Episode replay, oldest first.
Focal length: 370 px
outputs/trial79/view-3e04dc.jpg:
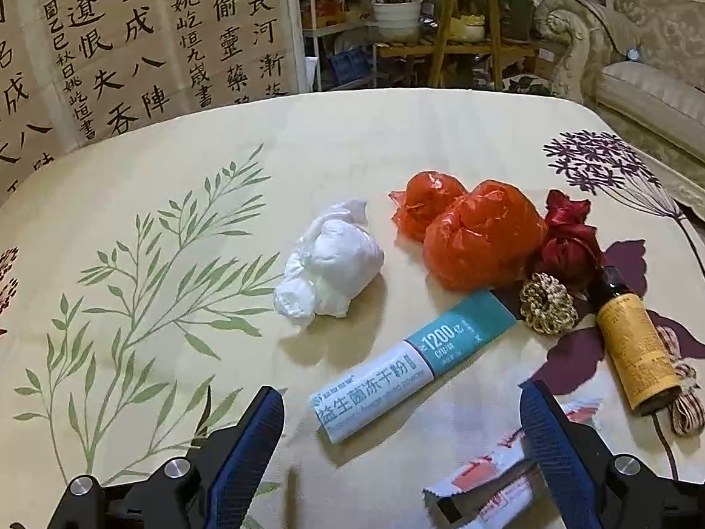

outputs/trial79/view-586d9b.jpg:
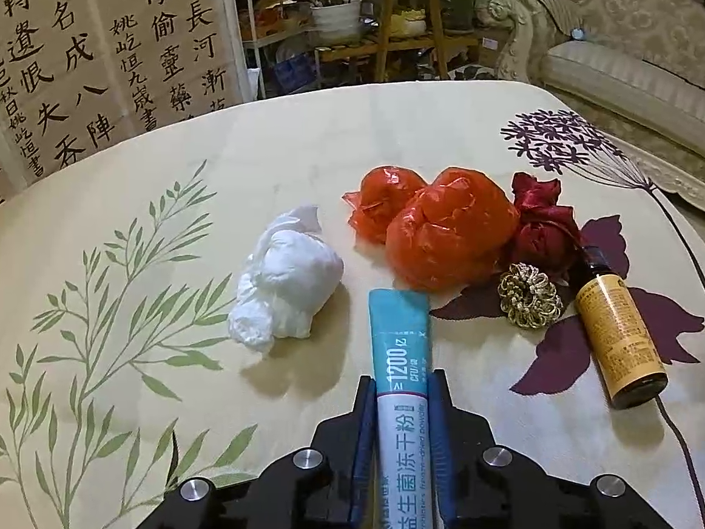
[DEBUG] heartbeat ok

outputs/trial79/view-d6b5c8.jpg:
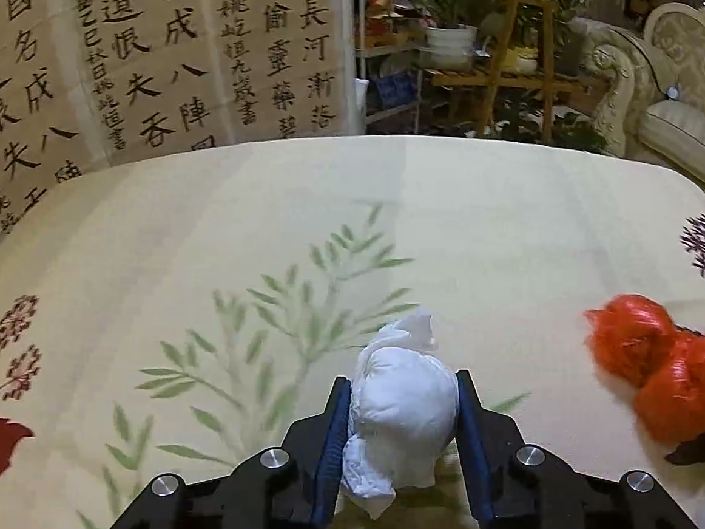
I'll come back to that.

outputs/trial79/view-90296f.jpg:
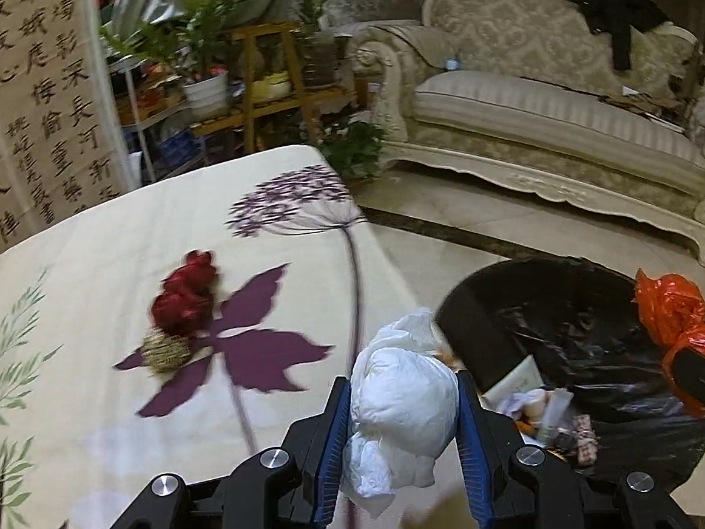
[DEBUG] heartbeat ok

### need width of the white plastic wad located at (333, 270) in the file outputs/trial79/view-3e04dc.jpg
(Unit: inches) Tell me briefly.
1.4 inches

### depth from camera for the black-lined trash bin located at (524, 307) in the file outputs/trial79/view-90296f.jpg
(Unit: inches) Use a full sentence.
The black-lined trash bin located at (524, 307) in the file outputs/trial79/view-90296f.jpg sits about 15.7 inches away.

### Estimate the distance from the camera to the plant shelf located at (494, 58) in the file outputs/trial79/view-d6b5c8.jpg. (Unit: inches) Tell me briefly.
35.6 inches.

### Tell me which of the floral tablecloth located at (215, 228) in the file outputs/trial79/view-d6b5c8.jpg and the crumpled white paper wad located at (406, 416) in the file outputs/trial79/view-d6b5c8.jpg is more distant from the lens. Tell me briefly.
I think the floral tablecloth.

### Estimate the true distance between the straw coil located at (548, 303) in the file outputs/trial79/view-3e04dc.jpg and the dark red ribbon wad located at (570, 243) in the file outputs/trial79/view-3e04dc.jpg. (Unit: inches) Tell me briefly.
1.2 inches

